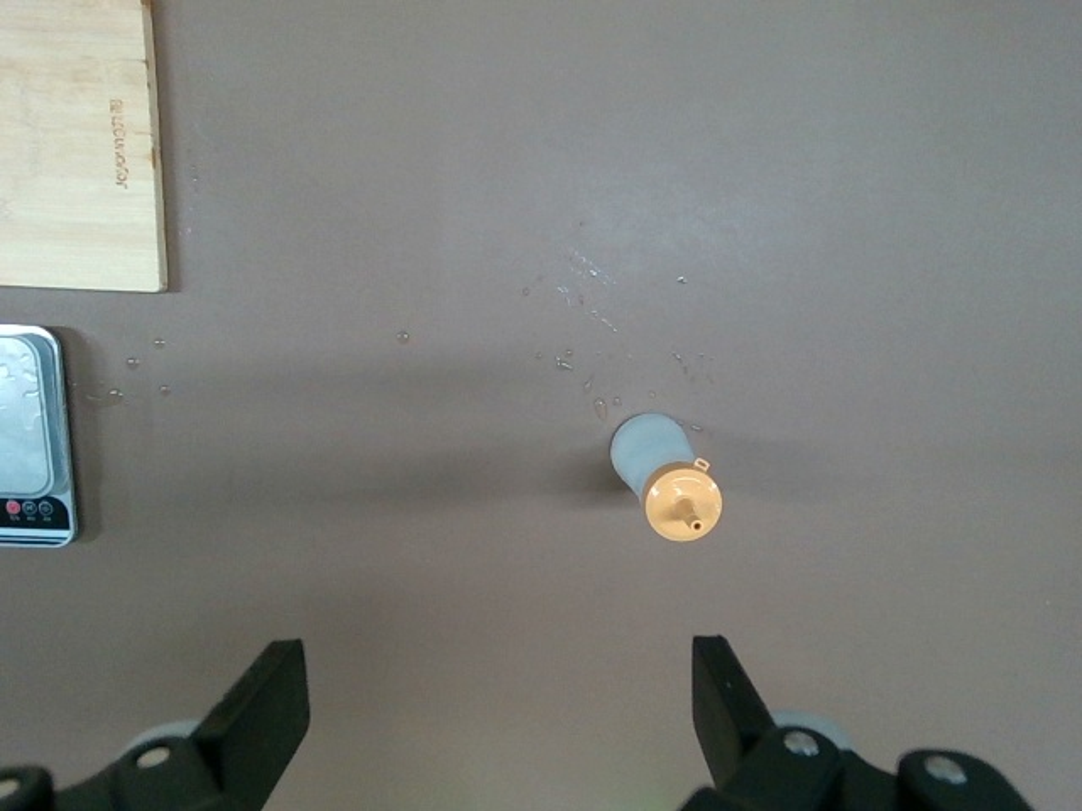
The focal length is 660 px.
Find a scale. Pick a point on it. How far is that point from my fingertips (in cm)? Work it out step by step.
Where the fingertips would meet: at (501, 646), depth ≈ 16.4 cm
Scale: at (36, 446), depth ≈ 57.0 cm
Forward = object depth - fingertip depth = 57.0 - 16.4 = 40.6 cm
Right of the fingertips ≈ -43.7 cm
Down from the fingertips ≈ -2.6 cm
Distance = √(forward² + right² + down²) = √(40.6² + (-43.7)² + (-2.6)²) = 59.7 cm
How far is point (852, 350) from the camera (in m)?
0.592
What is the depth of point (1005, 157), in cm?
56.1
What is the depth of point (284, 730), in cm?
14.1
